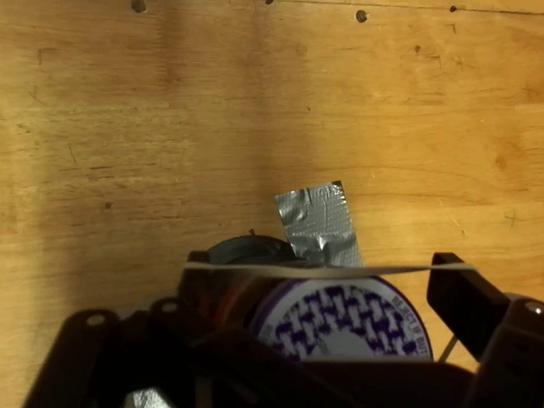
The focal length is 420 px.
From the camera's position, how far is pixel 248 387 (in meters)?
0.079

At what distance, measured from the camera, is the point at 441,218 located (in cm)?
30.4

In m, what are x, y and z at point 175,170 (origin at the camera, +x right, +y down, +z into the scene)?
(-0.061, -0.021, 0.260)

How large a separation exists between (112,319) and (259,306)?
0.205 ft

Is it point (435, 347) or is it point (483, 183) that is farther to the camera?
point (483, 183)

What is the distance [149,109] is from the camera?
0.259m

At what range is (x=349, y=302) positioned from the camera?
15.2 centimetres

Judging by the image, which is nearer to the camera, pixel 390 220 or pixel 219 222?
pixel 219 222

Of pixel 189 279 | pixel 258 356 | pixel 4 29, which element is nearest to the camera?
pixel 258 356

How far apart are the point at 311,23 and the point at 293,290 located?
0.696ft

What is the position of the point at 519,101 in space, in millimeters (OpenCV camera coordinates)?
(186, -77, 329)

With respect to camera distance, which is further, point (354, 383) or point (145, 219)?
point (145, 219)

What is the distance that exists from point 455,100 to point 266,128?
0.145 meters

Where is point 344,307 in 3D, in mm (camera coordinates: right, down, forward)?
(26, 37, 151)

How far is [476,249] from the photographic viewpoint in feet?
1.013

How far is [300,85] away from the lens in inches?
11.26

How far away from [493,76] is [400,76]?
0.250ft

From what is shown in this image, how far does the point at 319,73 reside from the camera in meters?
0.290

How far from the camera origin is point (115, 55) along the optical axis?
0.257 m

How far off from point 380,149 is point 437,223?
0.067m

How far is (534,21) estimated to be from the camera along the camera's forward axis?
33.8 cm

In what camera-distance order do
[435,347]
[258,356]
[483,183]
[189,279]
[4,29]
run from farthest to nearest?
1. [483,183]
2. [435,347]
3. [4,29]
4. [189,279]
5. [258,356]

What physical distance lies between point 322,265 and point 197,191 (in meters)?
0.093
